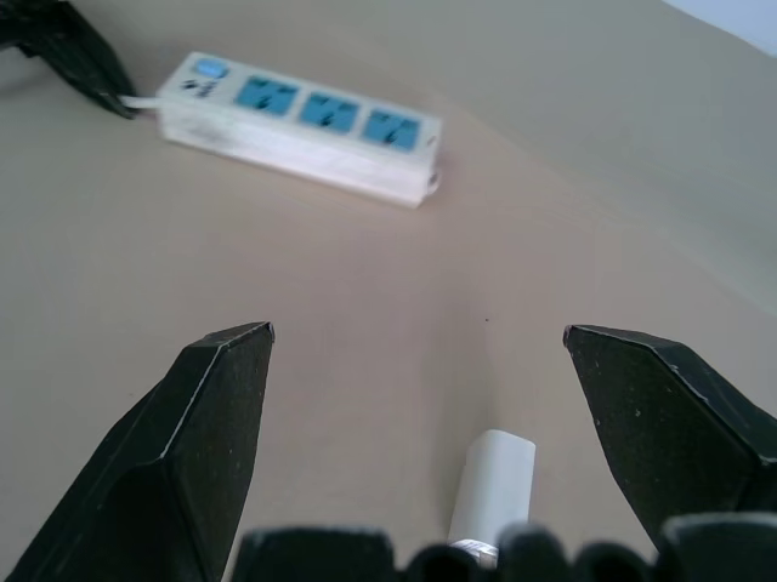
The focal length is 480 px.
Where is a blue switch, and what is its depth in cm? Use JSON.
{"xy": [209, 67], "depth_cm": 31.2}
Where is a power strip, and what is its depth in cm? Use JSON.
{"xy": [227, 108], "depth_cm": 29.4}
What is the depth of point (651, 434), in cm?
7.4
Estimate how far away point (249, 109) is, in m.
0.297
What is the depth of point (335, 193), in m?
0.313
